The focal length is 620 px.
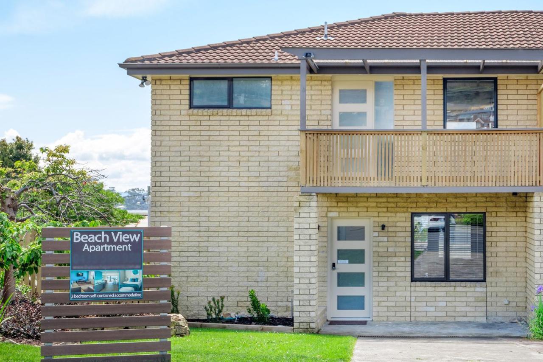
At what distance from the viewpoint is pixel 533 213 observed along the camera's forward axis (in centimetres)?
1248

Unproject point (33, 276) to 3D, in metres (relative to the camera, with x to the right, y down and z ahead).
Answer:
(-5.50, 2.19, 14.20)

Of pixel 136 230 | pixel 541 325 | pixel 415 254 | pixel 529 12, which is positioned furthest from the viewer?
pixel 529 12

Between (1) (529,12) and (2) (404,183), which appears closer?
(2) (404,183)

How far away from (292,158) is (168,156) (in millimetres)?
2881

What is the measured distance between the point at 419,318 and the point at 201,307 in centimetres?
496

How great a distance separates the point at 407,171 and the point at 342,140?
142 centimetres

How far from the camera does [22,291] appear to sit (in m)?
14.0

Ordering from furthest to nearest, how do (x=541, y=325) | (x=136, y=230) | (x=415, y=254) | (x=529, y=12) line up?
(x=529, y=12) > (x=415, y=254) > (x=541, y=325) > (x=136, y=230)

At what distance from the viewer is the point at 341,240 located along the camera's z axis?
46.3 feet

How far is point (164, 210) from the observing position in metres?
14.3

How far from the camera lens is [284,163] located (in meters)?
14.1

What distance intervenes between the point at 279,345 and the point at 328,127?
213 inches

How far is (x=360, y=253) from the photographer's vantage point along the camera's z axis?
1409 cm

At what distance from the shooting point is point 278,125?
556 inches

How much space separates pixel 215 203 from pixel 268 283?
222 centimetres

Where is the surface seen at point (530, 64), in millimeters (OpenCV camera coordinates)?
(5675, -2547, 13477)

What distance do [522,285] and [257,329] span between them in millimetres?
5989

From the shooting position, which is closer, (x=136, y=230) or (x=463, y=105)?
(x=136, y=230)

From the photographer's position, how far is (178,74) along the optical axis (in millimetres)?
14008

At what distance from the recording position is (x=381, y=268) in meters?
13.8

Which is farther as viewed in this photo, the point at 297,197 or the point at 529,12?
the point at 529,12

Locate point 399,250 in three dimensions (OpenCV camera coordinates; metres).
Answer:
(2.89, 1.56, 13.85)
